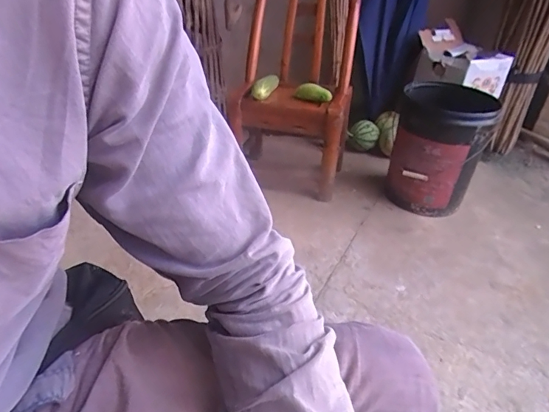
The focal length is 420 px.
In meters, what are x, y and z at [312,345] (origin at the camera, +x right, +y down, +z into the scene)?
(0.028, 0.104, 0.316)

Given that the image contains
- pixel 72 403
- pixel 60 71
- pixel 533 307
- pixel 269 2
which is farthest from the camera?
pixel 269 2

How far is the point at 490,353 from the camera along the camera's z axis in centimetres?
98.0

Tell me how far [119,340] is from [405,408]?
264 millimetres

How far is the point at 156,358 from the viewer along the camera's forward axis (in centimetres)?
38.4

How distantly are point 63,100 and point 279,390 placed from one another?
0.228 metres

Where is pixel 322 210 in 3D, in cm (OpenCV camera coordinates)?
(16.2, 1.4, 143.7)

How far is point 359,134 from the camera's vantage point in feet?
5.824

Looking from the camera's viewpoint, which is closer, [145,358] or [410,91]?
[145,358]

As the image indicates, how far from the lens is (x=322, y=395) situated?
0.300 metres

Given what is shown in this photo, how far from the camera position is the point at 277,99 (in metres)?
1.495

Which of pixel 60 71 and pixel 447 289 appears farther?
pixel 447 289

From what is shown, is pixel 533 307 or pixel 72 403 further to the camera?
pixel 533 307

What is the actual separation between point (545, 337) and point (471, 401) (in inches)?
12.58

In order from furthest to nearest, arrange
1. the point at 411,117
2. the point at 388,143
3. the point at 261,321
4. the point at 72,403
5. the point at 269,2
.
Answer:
the point at 388,143, the point at 269,2, the point at 411,117, the point at 72,403, the point at 261,321

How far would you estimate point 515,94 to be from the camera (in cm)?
172.8

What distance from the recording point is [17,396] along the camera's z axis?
0.338 metres

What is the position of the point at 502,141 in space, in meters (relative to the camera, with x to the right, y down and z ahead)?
(0.965, -0.274, 1.794)

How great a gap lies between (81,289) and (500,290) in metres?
1.090

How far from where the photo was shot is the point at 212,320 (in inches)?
14.35

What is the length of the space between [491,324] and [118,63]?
3.576 ft

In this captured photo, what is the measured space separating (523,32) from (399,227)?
93.8 cm

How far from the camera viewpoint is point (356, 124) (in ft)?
5.875
